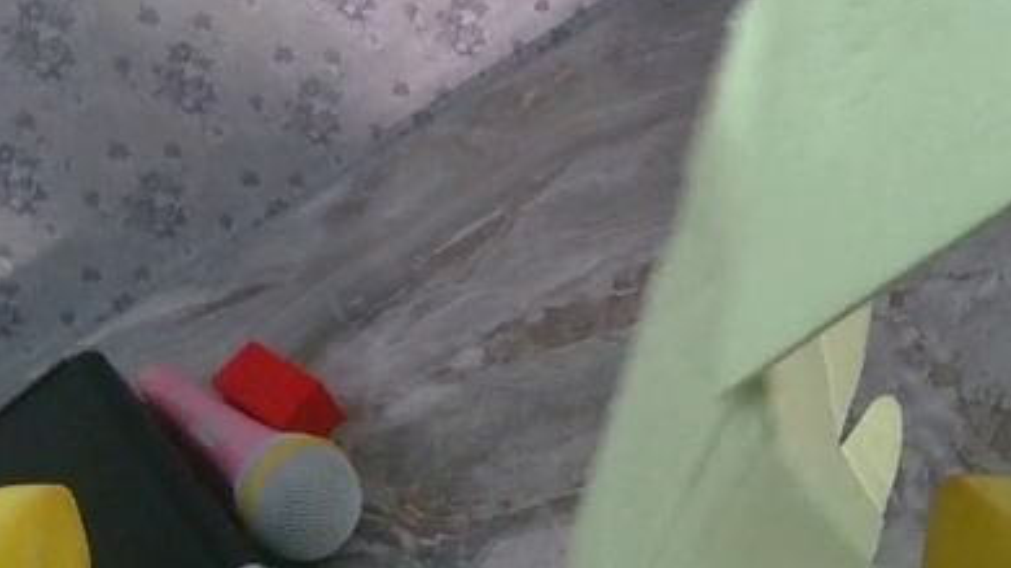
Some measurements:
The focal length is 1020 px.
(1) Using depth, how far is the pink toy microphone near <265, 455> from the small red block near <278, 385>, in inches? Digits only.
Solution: 2.4
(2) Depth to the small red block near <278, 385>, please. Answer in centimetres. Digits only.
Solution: 49.1
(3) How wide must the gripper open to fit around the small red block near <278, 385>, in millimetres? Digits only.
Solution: 33
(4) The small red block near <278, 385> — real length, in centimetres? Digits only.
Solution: 6.6
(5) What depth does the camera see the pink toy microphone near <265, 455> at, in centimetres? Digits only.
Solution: 43.4
